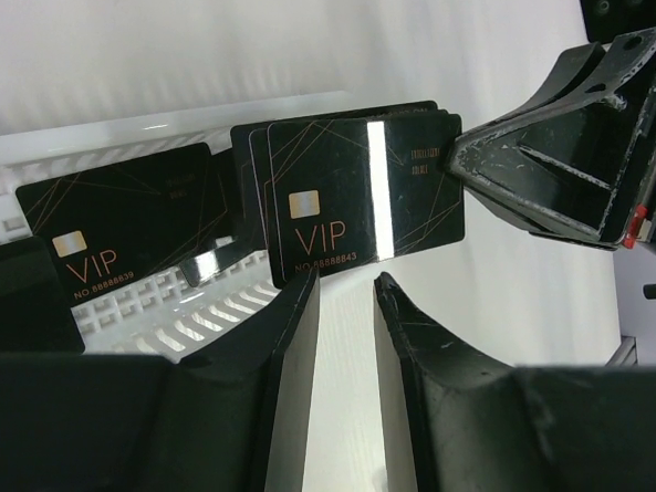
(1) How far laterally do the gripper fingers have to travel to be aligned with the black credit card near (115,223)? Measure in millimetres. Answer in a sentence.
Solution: The side offset from the fingertips to the black credit card near (115,223) works out to 103 mm to the left.
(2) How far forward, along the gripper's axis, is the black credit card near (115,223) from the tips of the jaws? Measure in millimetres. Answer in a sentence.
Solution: The remaining forward travel before the fingers are even with the black credit card near (115,223) is 43 mm.
